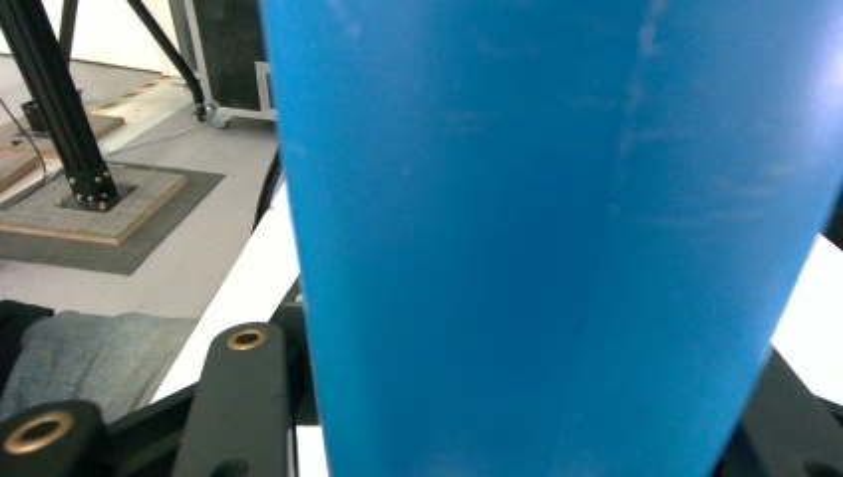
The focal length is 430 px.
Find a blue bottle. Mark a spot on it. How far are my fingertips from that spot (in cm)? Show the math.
Where the fingertips would meet: pixel (455, 263), depth ~ 11.2 cm
Blue bottle: pixel (563, 159), depth ~ 4.3 cm
Ahead = object depth - fingertip depth = 4.3 - 11.2 = -6.9 cm
Right of the fingertips ~ 0.5 cm
Down from the fingertips ~ -1.4 cm
Total distance = sqrt(ahead**2 + right**2 + down**2) = sqrt((-6.9)**2 + 0.5**2 + (-1.4)**2) = 7.1 cm
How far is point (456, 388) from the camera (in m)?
0.058
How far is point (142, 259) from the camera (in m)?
1.375
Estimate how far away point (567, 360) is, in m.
0.054
